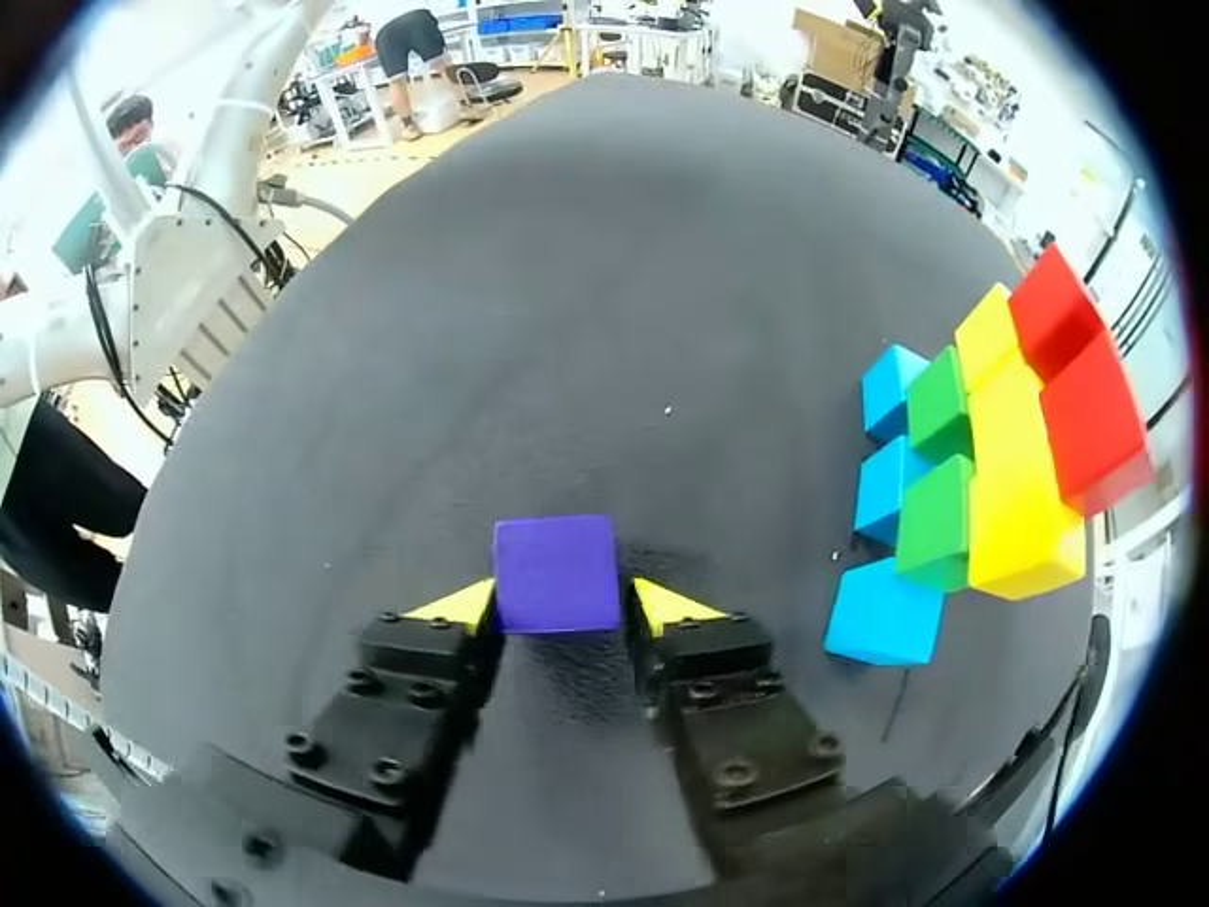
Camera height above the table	12.7 cm.
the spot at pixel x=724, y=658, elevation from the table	4.7 cm.
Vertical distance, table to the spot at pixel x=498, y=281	0.0 cm.
